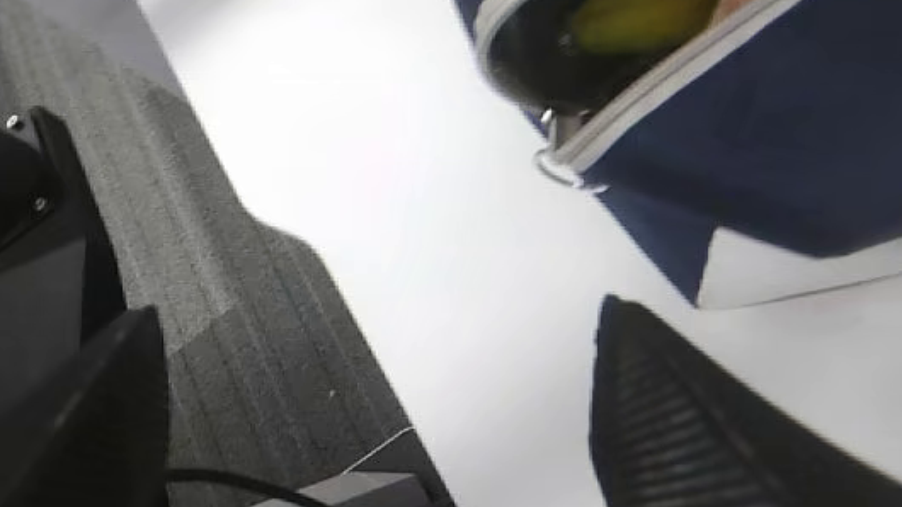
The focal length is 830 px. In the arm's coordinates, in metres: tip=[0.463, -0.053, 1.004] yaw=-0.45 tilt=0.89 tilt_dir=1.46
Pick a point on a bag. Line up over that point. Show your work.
Bag: at (773, 138)
Spot straight below the gripper: (606, 472)
Gap right in the picture ≈ 0.067 m
Gap up in the picture ≈ 0.062 m
Picture right, in the arm's axes = (cos(yaw), sin(yaw)) = (cos(-0.45), sin(-0.45)) = (0.900, -0.435)
Picture up, in the arm's axes = (-sin(yaw), cos(yaw)) = (0.435, 0.900)
Move = gap right × picture right + gap up × picture up = 0.067 × (0.900, -0.435) + 0.062 × (0.435, 0.900) = (0.087, 0.027) m
Target = tip + move = (0.463, -0.053) + (0.087, 0.027) = (0.550, -0.026) m
Length of the move = √(0.087² + 0.027²) = 0.091 m
Lined up before the move (within 0.02 m)? 0.091 ≥ 0.02, so no
